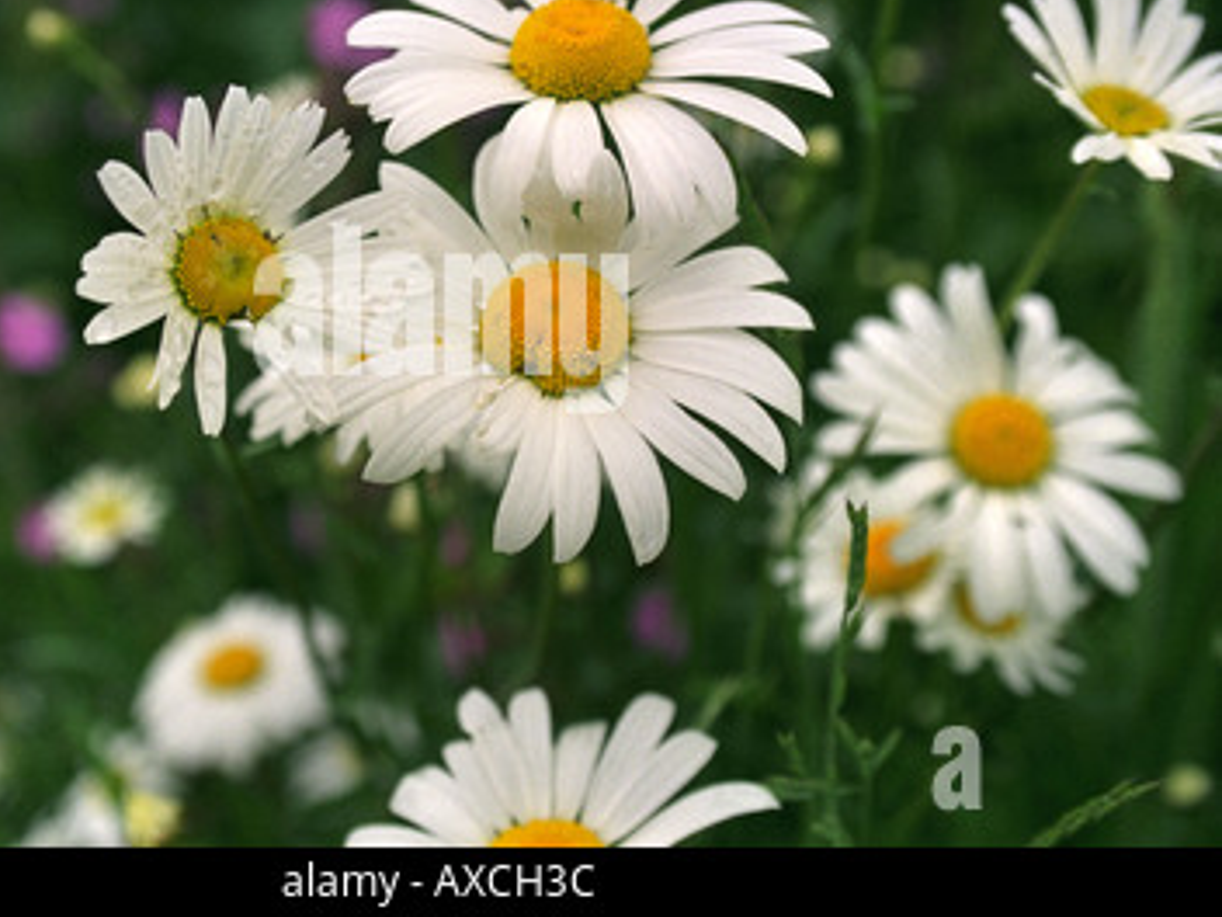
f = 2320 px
Q: Order the daisy flower facing camera seen at (591, 60) and the thin stalk seen at (1046, 244) by distance to the camera: which is closest?
A: the daisy flower facing camera
Q: How much jaw opening does the yellow flower center seen at (557, 328) require? Report lengths in inches.
A: 0.6 inches
Q: How far off is the green plant stalk seen at (841, 675) from whoever took this picture? Report lengths in inches.
A: 9.8 inches
Q: What is the Euclidean distance between the green plant stalk seen at (841, 675) and the daisy flower facing camera seen at (591, 60)? Report lengths in inches.
A: 2.8 inches
